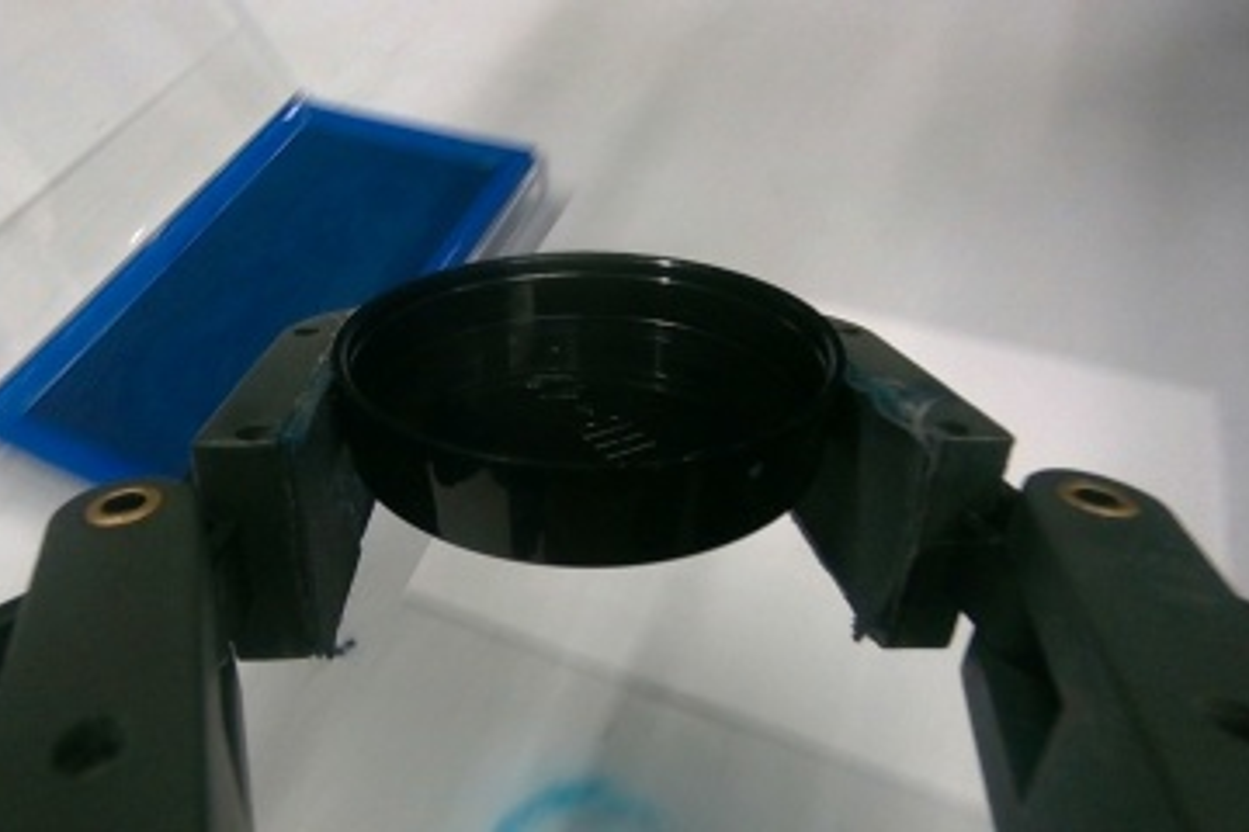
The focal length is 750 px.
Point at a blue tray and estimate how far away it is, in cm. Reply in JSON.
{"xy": [355, 202], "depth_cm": 20.6}
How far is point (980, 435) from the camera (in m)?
0.066
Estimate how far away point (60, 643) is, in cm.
5.4
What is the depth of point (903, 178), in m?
0.213
